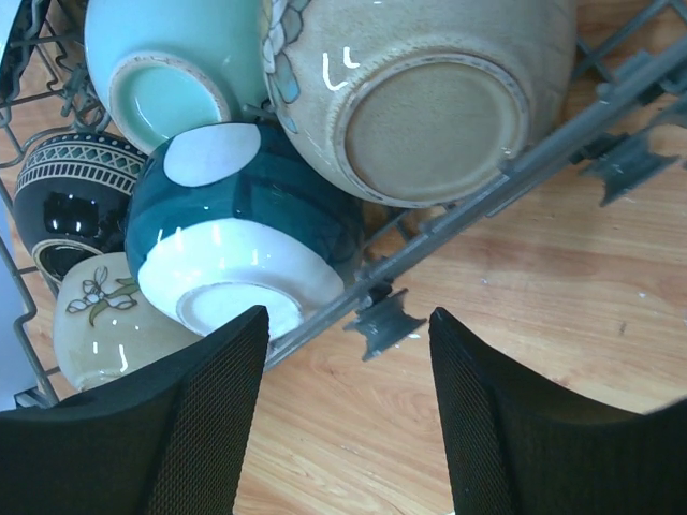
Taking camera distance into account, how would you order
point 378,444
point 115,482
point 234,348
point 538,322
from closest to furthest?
point 115,482 < point 234,348 < point 538,322 < point 378,444

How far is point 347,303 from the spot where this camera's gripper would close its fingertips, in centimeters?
2.0

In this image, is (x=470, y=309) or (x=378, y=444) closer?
(x=470, y=309)

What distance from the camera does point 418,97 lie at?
0.415 feet

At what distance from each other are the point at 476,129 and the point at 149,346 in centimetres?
20.4

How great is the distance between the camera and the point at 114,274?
26.0 centimetres

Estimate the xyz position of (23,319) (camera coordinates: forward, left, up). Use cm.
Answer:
(35.2, 23.7, -4.6)

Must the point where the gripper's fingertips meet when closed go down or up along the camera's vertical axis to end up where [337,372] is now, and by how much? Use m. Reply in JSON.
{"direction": "down", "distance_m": 0.056}

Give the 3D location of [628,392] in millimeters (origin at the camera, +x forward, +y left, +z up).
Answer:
(199, -128, -60)

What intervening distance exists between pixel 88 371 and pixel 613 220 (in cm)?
27.1

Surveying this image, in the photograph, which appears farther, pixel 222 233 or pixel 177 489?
pixel 222 233

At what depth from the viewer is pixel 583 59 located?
18.2 centimetres

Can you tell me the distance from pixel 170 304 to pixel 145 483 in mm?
142

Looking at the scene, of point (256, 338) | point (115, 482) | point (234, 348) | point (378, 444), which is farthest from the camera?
point (378, 444)

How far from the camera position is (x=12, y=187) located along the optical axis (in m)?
0.52

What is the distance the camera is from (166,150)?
19.8cm

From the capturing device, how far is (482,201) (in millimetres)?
132

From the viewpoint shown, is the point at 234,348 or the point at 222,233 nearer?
the point at 234,348

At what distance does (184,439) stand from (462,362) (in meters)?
0.06

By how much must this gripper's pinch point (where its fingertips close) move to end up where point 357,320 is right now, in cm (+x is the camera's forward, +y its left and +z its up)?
(2.0, -0.4, -0.4)

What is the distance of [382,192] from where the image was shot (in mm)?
154

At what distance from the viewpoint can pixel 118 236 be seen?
0.27m

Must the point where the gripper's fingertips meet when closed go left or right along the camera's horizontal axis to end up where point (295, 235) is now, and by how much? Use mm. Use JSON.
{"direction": "left", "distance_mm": 20}

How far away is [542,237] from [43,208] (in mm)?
270

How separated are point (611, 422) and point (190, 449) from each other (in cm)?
7.2

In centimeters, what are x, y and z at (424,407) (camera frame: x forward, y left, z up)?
(26.5, -4.7, -8.6)

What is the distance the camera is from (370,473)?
11.83 inches
